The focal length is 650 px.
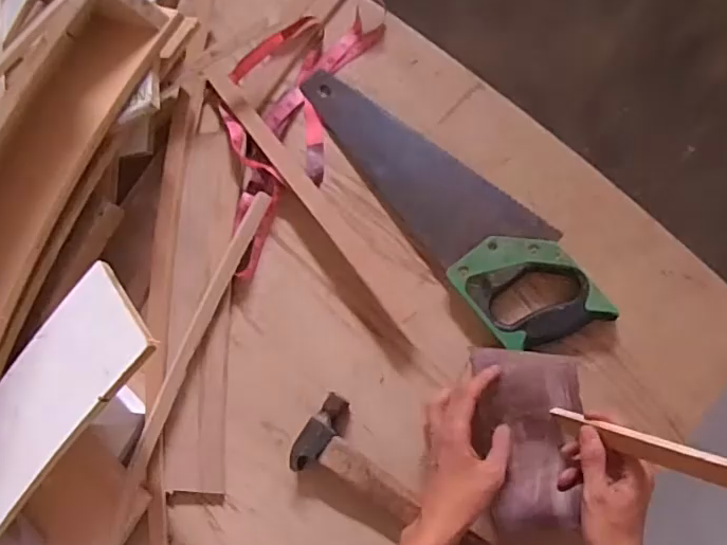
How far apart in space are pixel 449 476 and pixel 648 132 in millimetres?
1271

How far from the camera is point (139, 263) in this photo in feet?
2.48

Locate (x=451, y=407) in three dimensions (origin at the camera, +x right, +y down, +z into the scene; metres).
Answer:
(0.082, 0.127, 0.600)

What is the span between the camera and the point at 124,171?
78.0 cm

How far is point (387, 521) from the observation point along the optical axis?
635 mm

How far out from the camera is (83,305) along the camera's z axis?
0.63 meters

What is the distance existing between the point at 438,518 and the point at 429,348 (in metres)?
0.19

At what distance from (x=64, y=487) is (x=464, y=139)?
613mm

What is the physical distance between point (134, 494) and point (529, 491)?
43.9 centimetres

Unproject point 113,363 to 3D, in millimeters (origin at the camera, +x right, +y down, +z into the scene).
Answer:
(-250, 81, 604)

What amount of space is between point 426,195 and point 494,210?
2.97 inches

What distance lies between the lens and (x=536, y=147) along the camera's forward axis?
0.69 meters

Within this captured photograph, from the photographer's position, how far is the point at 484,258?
26.12 inches

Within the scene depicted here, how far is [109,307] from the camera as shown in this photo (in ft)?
2.03

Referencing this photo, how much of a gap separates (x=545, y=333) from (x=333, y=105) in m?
0.36

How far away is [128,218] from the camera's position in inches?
30.45

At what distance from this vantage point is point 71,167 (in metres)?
0.66

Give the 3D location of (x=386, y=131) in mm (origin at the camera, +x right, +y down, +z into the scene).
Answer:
(22, -160, 735)
